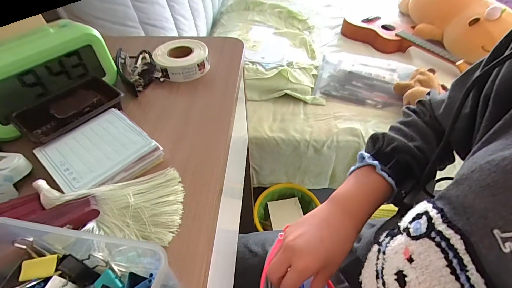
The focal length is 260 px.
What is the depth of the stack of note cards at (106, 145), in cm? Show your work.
Edges: (53, 179), (144, 131)
Physical size ≈ 9.1 cm
Size in the image = √((144 - 53)² + (179 - 131)²) = 103 px
Distance from the camera = focal length × physical size / size in the image = 260 × 9.1 / 103 = 23.0 cm
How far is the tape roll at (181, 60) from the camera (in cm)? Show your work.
Edges: (153, 60), (209, 60)
Physical size ≈ 7.3 cm
Size in the image = 209 - 153 = 56 px
Distance from the camera = focal length × physical size / size in the image = 260 × 7.3 / 56 = 33.9 cm
